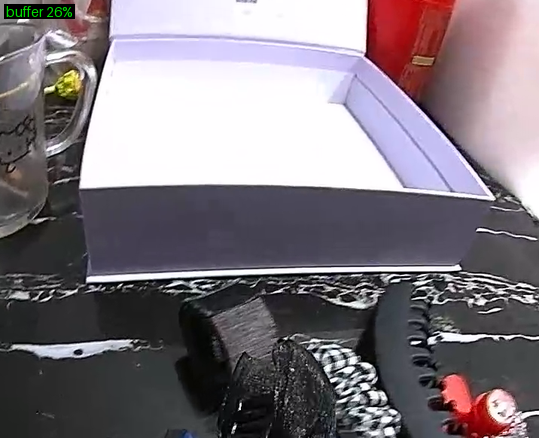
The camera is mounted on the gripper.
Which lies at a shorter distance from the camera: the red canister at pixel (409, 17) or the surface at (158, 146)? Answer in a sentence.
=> In the depth comparison of the red canister at pixel (409, 17) and the surface at (158, 146), the closer one is the surface at (158, 146).
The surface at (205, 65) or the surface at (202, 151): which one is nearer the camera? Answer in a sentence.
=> Checking the surface at (205, 65) against the surface at (202, 151), the one with less depth is the surface at (202, 151).
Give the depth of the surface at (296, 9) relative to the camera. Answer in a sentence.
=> In this image, the depth of the surface at (296, 9) is roughly 0.388 metres.
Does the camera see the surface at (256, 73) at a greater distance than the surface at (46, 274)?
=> yes
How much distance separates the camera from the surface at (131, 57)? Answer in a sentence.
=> Along the camera's viewing axis, the surface at (131, 57) is 0.368 metres out.
